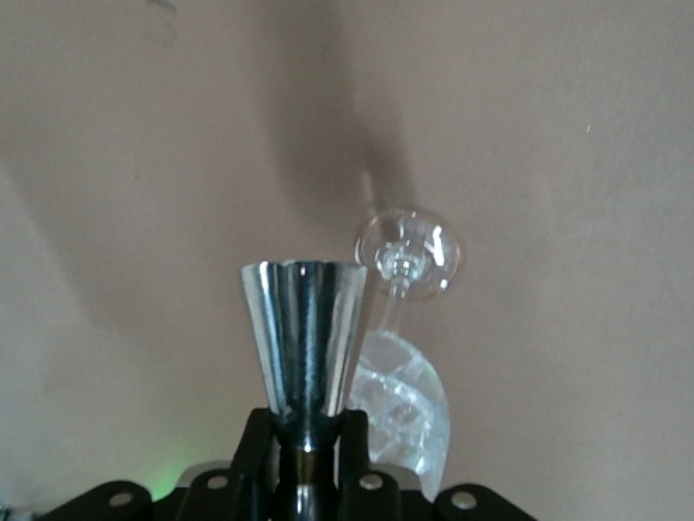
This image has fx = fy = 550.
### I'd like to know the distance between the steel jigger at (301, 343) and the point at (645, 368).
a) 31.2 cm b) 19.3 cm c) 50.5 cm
a

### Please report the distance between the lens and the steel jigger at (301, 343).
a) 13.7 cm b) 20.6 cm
a

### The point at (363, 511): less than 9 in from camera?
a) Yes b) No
a

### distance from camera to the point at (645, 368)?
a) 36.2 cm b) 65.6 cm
a

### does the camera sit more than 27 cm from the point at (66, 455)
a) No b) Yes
b

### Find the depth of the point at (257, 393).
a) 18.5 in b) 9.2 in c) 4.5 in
a

